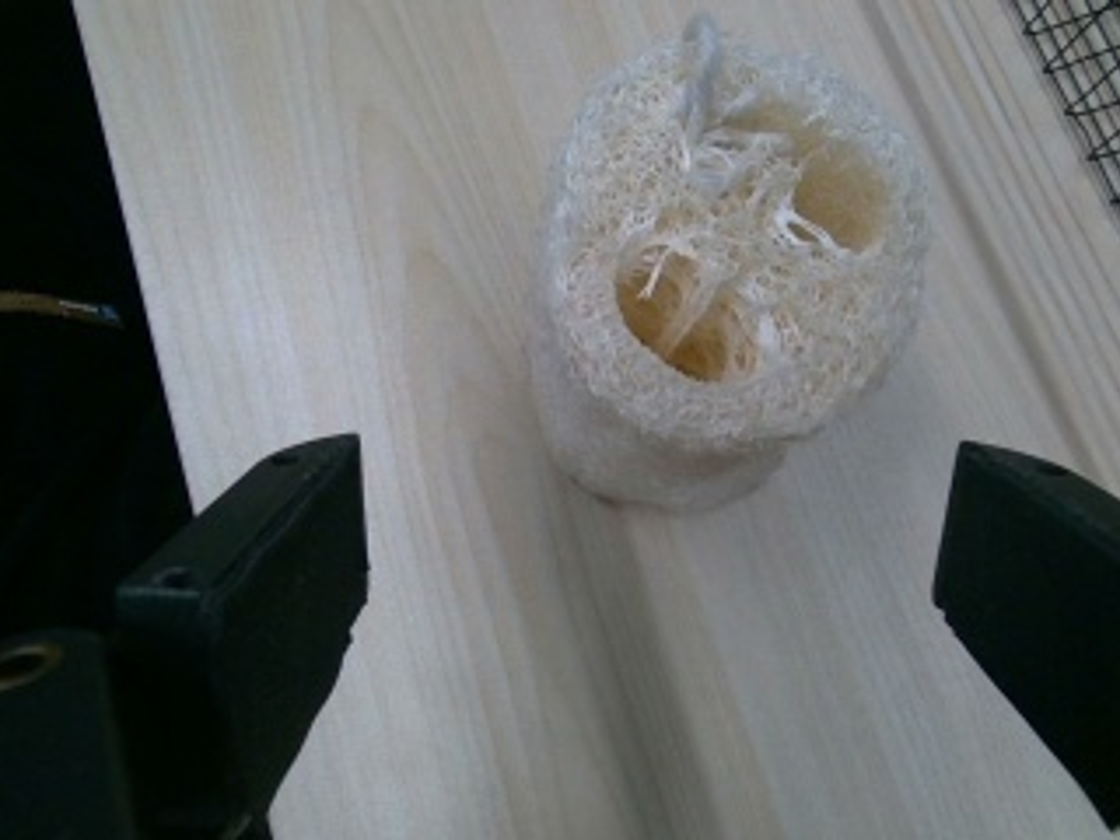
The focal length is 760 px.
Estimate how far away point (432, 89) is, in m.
0.20
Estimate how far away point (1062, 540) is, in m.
0.08
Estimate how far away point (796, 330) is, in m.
0.11
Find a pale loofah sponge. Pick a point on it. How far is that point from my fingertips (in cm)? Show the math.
Where the fingertips would meet: pixel (636, 463), depth ≈ 11.2 cm
Pale loofah sponge: pixel (729, 288), depth ≈ 11.3 cm
Forward = object depth − fingertip depth = 11.3 − 11.2 = 0.1 cm
Right of the fingertips ≈ 1.4 cm
Down from the fingertips ≈ -2.6 cm
Distance = √(forward² + right² + down²) = √(0.1² + 1.4² + (-2.6)²) = 3.0 cm
